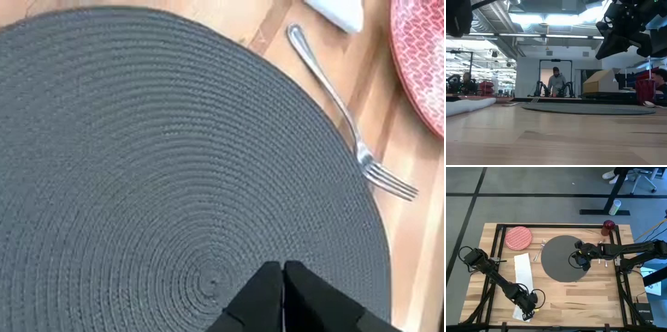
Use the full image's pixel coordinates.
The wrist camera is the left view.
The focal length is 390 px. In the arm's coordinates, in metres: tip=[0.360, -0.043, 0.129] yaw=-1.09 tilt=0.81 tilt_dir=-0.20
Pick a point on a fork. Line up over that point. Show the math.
Fork: at (349, 120)
Spot straight below the gripper: (133, 294)
Error right in the image ~ 0.178 m
Error up in the image ~ 0.156 m
Image right, in the arm's axes = (cos(yaw), sin(yaw)) = (cos(-1.09), sin(-1.09)) = (0.462, -0.887)
Image up, in the arm's axes = (-sin(yaw), cos(yaw)) = (0.887, 0.462)
Move = error right * image right + error up * image up = 0.178 * (0.462, -0.887) + 0.156 * (0.887, 0.462) = (0.221, -0.086) m
Goal = tip + move = (0.360, -0.043) + (0.221, -0.086) = (0.581, -0.129) m
Length of the move = sqrt(0.221**2 + (-0.086)**2) = 0.237 m
Lined up before moving (within 0.02 m)? 0.237 >= 0.02, so no
